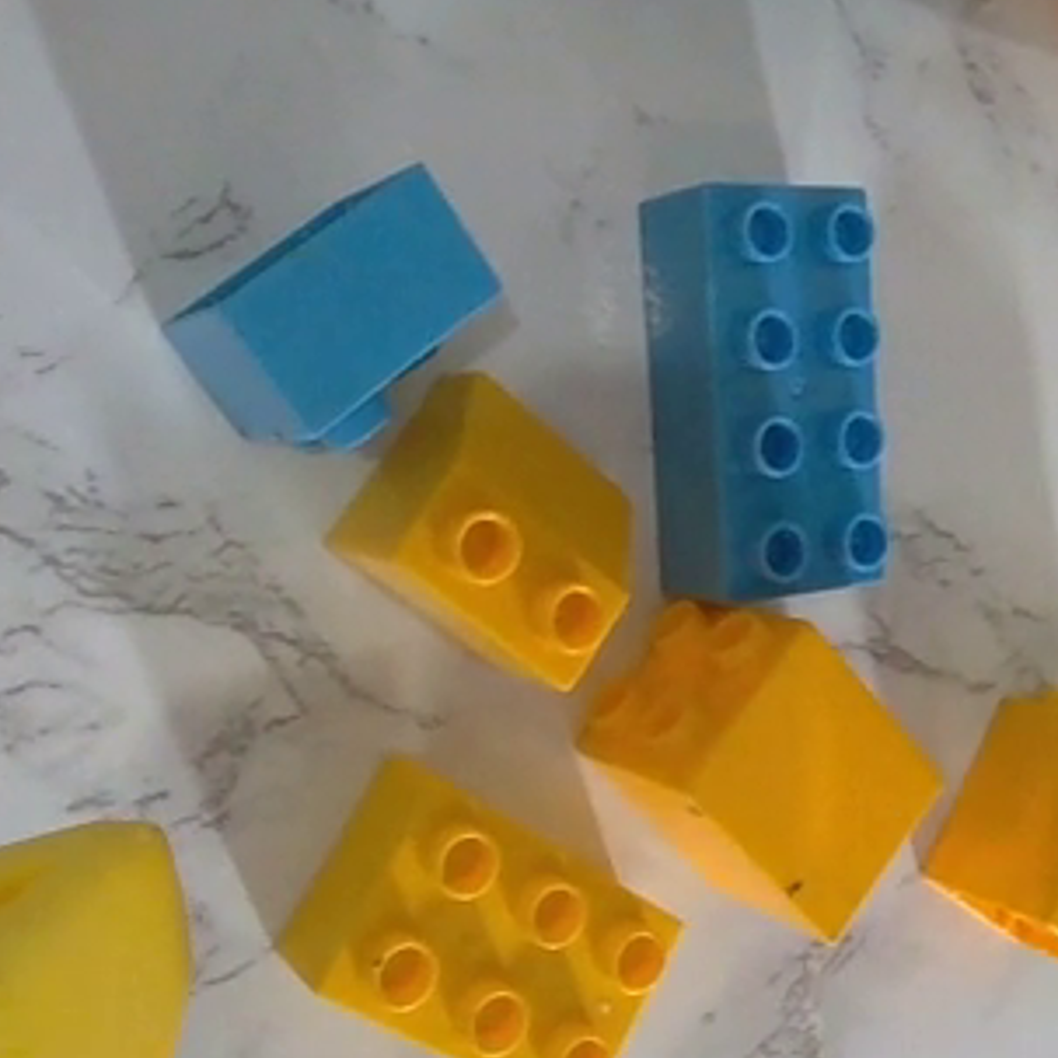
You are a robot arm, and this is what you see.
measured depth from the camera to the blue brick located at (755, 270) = 207 millimeters
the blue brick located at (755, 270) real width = 35 millimeters
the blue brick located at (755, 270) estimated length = 61 millimeters
